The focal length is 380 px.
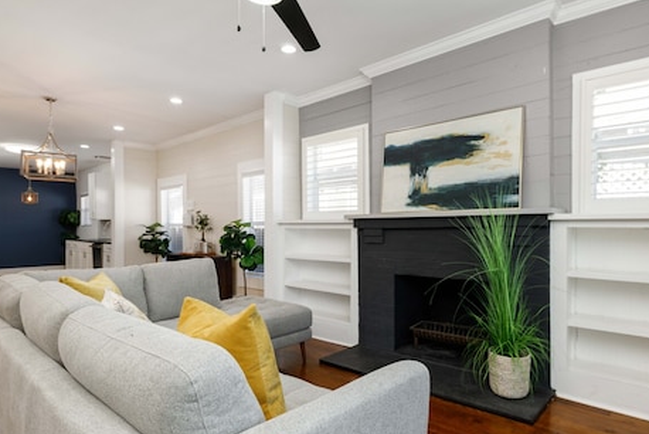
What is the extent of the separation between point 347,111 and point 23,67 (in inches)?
125

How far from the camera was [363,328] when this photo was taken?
11.8 feet

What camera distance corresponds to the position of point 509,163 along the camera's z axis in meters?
2.88

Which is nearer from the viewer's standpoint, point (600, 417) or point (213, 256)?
point (600, 417)

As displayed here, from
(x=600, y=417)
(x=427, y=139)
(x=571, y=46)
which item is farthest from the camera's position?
(x=427, y=139)

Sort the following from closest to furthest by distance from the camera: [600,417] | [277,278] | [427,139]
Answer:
[600,417], [427,139], [277,278]

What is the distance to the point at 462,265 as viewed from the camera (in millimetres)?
2935

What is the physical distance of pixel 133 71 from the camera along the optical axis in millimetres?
4129

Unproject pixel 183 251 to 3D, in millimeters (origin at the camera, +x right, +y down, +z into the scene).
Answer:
(-2374, 618, 6732)

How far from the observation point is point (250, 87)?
450 cm

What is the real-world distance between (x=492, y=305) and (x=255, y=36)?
284 cm

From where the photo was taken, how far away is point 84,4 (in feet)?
9.73

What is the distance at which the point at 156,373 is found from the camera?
2.93ft

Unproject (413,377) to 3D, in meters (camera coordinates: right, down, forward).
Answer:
(0.31, 0.55, 1.26)

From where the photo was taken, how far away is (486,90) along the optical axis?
3075 mm

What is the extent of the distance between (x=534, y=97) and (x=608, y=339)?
184cm

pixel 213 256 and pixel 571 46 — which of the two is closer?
pixel 571 46

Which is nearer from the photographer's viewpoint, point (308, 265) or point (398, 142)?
point (398, 142)

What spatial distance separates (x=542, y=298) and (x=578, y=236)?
0.57 meters

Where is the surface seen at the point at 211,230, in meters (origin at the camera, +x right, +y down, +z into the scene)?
(-1.75, 0.24, 6.24)

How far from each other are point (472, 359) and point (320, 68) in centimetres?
306

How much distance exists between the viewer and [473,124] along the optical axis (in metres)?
3.11

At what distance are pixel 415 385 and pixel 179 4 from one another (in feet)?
9.79
